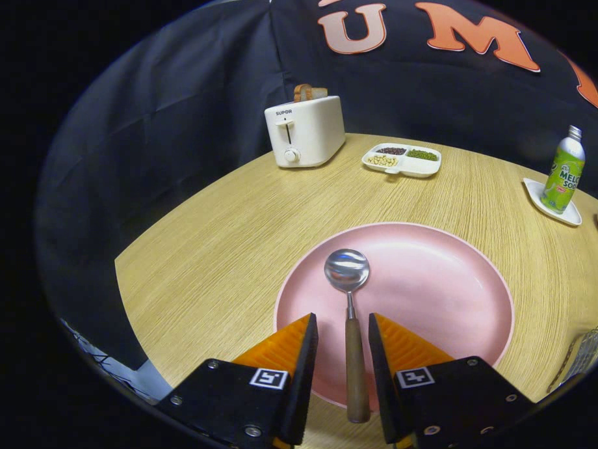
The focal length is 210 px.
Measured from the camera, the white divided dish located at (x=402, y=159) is 39 cm away.
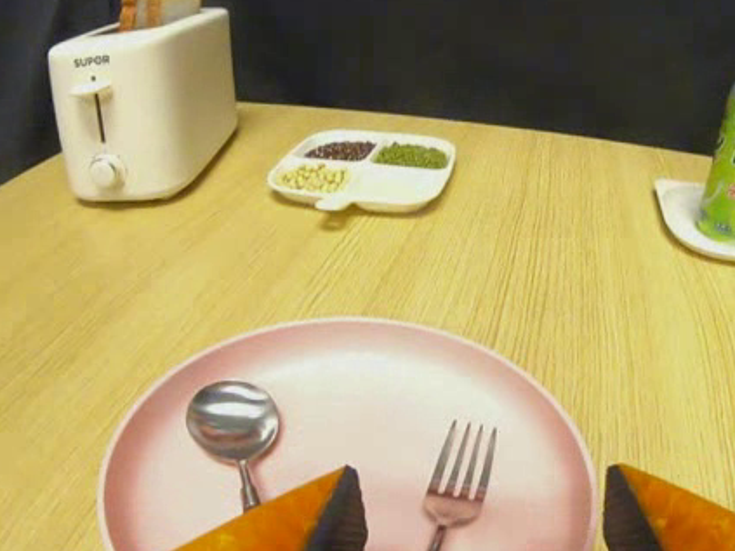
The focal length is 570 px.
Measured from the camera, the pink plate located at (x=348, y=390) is 29 cm away.
